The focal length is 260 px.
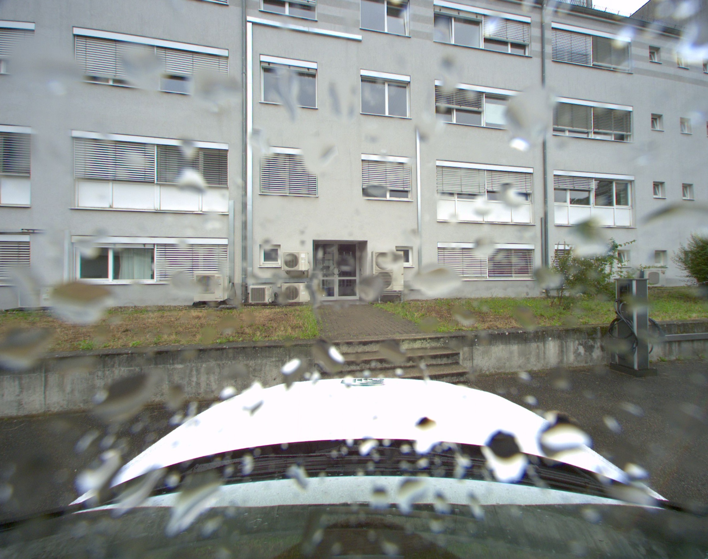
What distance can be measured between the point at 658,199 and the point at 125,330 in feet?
63.6

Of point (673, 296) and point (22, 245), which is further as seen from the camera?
point (673, 296)

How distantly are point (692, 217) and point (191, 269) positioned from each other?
69.7 feet

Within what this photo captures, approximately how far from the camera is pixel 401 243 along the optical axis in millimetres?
9651

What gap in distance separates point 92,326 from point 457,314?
7.30m

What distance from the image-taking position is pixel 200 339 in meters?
3.84

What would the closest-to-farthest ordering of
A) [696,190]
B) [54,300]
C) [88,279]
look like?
1. [54,300]
2. [88,279]
3. [696,190]

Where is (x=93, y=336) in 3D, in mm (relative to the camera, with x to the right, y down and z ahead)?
(-3990, 876, 3983)

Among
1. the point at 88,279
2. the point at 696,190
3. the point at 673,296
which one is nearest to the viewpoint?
the point at 88,279

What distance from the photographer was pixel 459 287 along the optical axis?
1003cm

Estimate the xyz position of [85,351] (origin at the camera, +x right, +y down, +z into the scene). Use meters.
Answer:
(-3.42, 0.91, 3.32)

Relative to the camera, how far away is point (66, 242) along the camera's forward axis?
769 cm

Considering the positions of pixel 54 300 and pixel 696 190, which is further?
pixel 696 190

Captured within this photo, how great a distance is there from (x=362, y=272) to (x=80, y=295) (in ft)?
28.6

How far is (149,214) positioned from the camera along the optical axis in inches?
320

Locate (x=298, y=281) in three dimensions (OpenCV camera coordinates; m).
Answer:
(-2.02, 0.13, 8.86)

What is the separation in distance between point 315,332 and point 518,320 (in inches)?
148

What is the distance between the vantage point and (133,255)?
8383 mm

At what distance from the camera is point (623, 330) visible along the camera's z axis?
4184 millimetres

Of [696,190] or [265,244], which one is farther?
[696,190]

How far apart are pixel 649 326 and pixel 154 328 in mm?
8667

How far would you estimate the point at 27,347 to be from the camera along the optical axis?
347 centimetres

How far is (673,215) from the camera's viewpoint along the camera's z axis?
39.6ft
